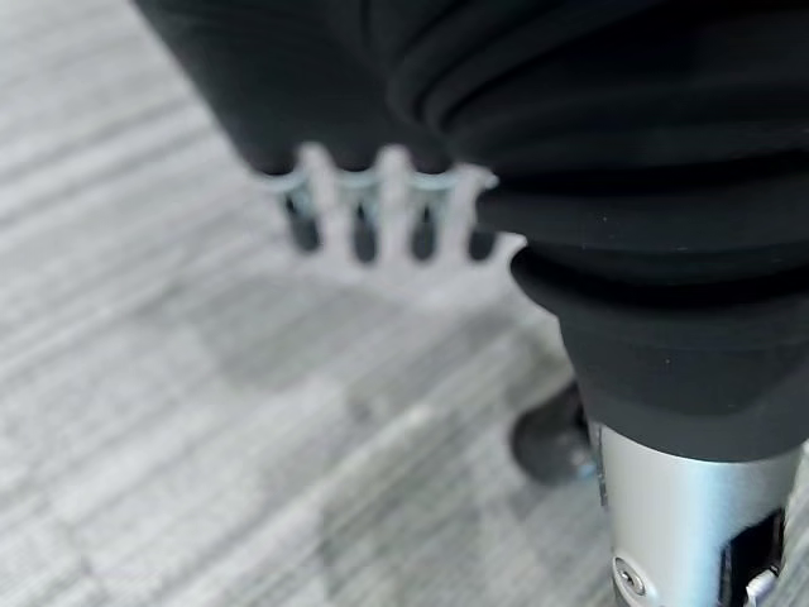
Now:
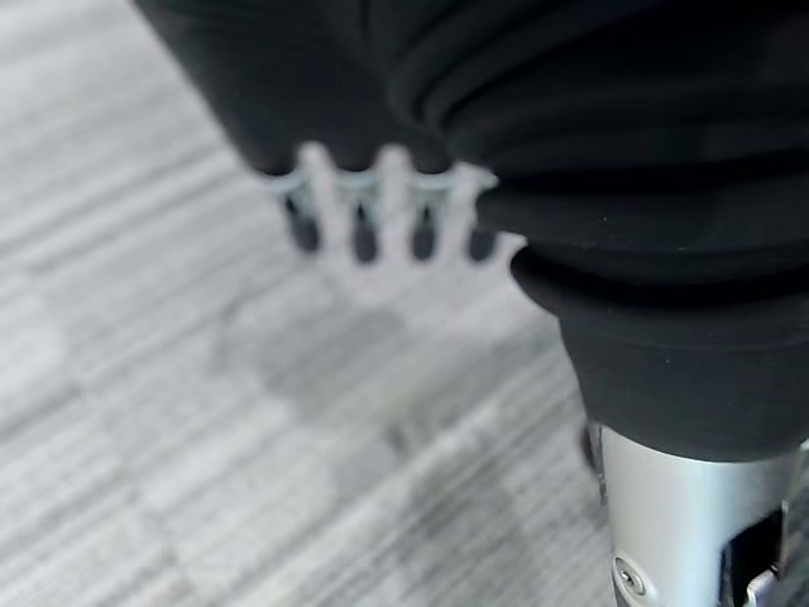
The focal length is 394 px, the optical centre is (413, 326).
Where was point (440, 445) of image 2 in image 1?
[373, 445]
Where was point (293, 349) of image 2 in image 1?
[221, 348]
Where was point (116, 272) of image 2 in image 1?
[17, 259]
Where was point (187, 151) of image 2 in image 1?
[101, 121]
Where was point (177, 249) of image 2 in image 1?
[88, 235]
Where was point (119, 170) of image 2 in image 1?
[21, 141]
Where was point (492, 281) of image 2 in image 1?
[432, 279]
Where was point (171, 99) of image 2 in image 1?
[83, 60]
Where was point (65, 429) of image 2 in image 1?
out of view
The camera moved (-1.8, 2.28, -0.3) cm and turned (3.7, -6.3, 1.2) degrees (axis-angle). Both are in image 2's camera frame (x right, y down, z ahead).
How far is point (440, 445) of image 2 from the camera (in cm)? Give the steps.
In image 1: (373, 445)
Lens distortion: small
Corrected for the turn = (373, 445) rotated by (-3.7, 6.3, -1.2) degrees = (419, 473)
Disparity in y = 473 - 445 = 28 px
Pixels from centre = 473 - 326 = 147 px
Depth = (focal length × move down - pixels from centre × move ahead) / disparity = (394 × 2.28 - 147 × (-0.3)) / 28 = (898.32 - (-44.1)) / 28 = 942.42 / 28 = 33.7 cm
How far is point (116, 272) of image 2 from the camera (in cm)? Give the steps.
In image 1: (17, 259)
Lens distortion: small
Corrected for the turn = (17, 259) rotated by (-3.7, 6.3, -1.2) degrees = (97, 297)
Disparity in y = 297 - 272 = 25 px
Pixels from centre = 297 - 326 = -29 px
Depth = (focal length × move down - pixels from centre × move ahead) / disparity = (394 × 2.28 - (-29) × (-0.3)) / 25 = (898.32 - 8.7) / 25 = 889.62 / 25 = 35.6 cm
